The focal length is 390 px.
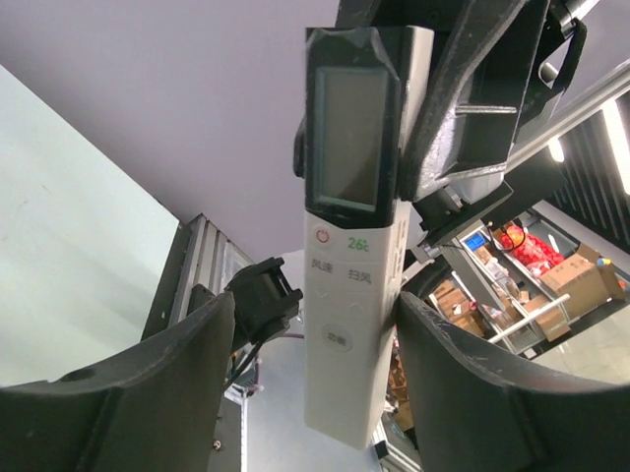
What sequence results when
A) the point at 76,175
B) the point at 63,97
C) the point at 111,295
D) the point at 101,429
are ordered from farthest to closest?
the point at 63,97
the point at 76,175
the point at 111,295
the point at 101,429

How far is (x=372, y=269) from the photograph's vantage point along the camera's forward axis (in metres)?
0.117

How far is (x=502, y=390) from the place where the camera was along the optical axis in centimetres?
6.3

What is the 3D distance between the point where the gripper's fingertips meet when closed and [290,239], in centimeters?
67.3

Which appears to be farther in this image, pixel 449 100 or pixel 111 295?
pixel 111 295

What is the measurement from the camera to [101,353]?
0.373 m

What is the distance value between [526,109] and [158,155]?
593 millimetres

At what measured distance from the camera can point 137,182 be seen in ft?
2.247

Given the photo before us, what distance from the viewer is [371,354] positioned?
5.16 inches

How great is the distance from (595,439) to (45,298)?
0.423 metres

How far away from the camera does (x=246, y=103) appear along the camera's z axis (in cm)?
65.6

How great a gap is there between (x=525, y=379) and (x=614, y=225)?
490.8 centimetres

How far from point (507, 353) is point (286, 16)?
2.106 ft

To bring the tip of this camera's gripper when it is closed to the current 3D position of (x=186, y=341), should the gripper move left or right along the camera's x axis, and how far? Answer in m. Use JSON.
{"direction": "left", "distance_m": 0.030}

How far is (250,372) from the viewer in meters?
0.555

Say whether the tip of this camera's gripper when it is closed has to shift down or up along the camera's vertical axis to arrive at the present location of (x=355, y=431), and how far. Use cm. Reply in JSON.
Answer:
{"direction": "down", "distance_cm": 5.7}

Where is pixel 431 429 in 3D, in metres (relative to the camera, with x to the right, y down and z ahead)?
(0.030, 0.050, 0.101)

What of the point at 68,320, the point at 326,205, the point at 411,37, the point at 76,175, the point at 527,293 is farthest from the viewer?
the point at 527,293

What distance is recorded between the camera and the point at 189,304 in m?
0.535

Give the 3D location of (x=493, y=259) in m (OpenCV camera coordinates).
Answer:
(1.940, 0.224, 4.241)

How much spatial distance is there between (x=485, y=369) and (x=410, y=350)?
48 mm

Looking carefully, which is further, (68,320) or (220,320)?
(68,320)

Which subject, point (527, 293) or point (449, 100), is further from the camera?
point (527, 293)

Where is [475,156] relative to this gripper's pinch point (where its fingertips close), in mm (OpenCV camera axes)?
(66, -51, 6)

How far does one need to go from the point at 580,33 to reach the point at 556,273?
437.3 cm

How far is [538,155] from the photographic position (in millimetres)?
922

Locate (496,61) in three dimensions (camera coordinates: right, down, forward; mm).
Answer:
(70, -70, 151)
